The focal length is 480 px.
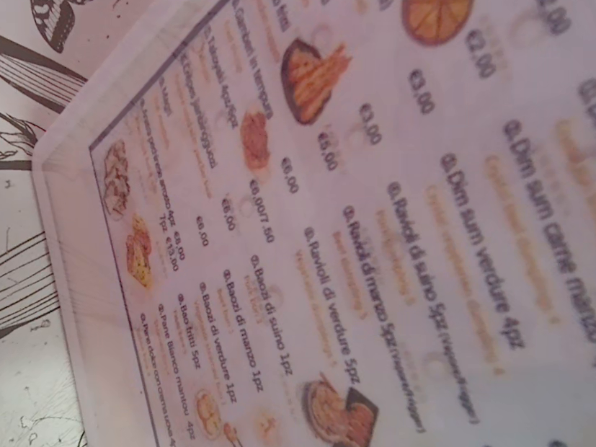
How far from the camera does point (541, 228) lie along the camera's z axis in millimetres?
105

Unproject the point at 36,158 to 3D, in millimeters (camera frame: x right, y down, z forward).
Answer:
(-131, -31, 225)

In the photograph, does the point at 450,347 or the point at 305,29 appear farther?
the point at 305,29

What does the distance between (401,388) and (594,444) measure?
0.036 meters

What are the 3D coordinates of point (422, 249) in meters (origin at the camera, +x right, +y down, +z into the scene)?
(0.026, 0.006, 0.117)

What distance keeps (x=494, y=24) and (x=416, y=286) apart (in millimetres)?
52

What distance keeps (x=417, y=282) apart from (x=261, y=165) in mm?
53

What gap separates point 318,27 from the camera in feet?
0.436

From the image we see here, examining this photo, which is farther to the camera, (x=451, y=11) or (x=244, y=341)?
(x=244, y=341)

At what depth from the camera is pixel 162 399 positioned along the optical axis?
6.73 inches

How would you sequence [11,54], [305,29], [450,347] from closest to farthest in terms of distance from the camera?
[450,347] → [305,29] → [11,54]

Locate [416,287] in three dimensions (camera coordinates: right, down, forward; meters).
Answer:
(0.025, 0.014, 0.118)

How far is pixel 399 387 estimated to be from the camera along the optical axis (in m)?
0.120

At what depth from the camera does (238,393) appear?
0.149 m

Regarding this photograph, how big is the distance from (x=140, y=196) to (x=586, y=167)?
0.134 metres

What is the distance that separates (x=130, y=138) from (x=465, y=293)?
0.422 ft

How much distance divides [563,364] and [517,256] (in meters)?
0.020

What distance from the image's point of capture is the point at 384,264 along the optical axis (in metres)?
0.122

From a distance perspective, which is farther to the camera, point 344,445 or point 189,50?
point 189,50

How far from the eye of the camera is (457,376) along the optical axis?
0.113m

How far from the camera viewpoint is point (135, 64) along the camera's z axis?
0.178 m

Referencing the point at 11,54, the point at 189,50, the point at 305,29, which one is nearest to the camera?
the point at 305,29

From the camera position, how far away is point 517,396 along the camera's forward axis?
106mm
